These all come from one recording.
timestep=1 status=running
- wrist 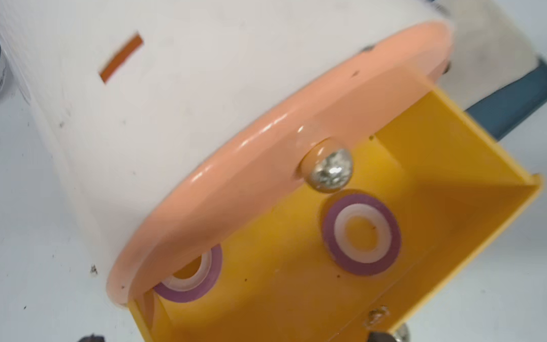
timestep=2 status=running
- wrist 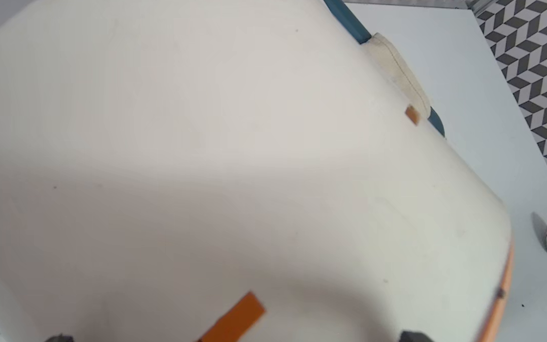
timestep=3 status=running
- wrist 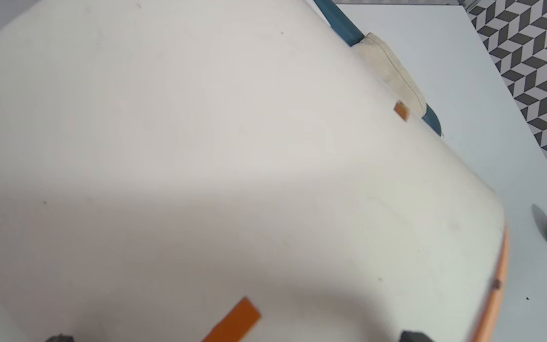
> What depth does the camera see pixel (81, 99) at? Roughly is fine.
approx. 0.10 m
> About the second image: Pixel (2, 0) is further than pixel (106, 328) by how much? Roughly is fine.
approx. 0.21 m
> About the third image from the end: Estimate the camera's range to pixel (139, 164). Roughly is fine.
approx. 0.12 m
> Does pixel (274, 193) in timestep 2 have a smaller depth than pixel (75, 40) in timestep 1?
yes
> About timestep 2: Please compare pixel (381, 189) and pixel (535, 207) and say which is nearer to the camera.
pixel (381, 189)
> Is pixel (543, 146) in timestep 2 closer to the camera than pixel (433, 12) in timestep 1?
no
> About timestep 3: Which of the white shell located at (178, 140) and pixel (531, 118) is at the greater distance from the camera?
pixel (531, 118)
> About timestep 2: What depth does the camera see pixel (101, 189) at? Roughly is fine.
approx. 0.10 m
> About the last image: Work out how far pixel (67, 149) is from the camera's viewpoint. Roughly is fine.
approx. 0.10 m
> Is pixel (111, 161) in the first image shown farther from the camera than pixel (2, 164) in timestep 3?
yes
